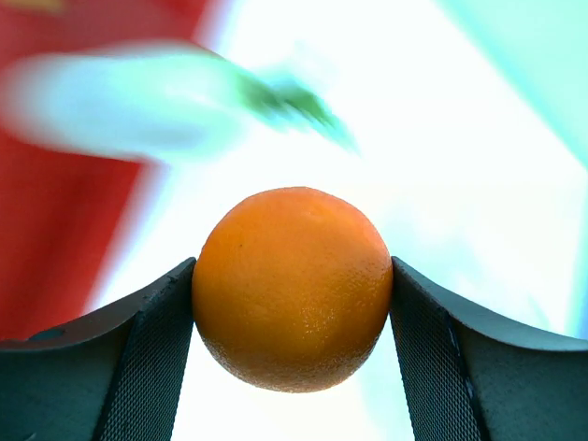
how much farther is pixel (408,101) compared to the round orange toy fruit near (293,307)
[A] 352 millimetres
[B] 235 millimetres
A
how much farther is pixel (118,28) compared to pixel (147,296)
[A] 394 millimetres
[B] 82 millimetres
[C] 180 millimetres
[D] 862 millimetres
C
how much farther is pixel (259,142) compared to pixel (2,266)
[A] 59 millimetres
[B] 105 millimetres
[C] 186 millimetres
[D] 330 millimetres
B
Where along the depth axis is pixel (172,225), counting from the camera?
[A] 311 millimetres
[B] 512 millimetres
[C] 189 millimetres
A
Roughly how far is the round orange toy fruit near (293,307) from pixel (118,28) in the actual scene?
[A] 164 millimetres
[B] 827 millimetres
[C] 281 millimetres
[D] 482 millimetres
C
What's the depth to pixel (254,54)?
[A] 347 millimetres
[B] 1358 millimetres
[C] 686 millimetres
A
